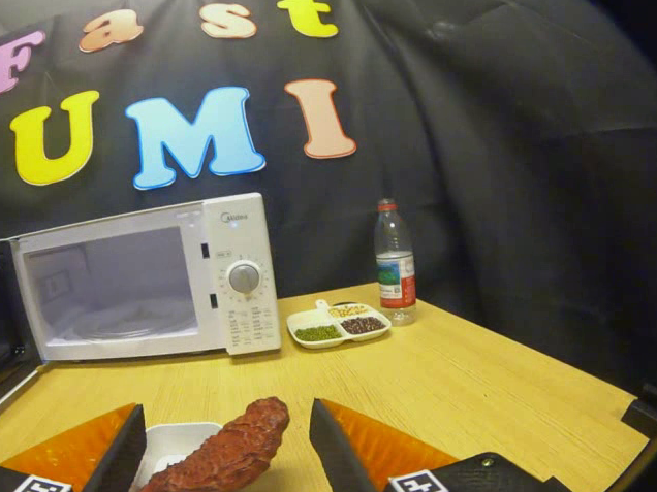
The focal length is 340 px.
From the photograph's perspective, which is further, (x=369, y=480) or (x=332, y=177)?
(x=332, y=177)

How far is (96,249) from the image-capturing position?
0.383m

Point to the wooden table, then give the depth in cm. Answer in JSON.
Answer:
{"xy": [487, 407], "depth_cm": 26.0}

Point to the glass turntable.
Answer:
(120,320)

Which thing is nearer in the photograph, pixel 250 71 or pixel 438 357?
pixel 438 357

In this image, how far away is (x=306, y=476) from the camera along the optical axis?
198 millimetres

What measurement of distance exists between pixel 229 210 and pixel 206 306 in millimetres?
146

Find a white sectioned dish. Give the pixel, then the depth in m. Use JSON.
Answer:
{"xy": [339, 324], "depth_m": 0.515}

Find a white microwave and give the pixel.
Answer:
(145, 287)

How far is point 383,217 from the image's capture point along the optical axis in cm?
53.2

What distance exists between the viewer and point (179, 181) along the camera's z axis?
31.26 inches

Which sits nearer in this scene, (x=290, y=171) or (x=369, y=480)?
(x=369, y=480)

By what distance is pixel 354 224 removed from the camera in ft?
3.041

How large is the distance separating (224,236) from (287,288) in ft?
1.595

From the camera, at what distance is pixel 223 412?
0.292m

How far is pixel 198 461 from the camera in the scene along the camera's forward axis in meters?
0.149

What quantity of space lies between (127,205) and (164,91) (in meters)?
0.403

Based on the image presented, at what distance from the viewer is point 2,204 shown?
626mm

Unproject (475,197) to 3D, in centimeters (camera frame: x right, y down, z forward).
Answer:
(38.6, -14.5, 80.9)

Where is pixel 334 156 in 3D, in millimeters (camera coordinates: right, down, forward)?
(27, -286, 924)

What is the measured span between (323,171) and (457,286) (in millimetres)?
521

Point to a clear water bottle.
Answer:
(395, 264)
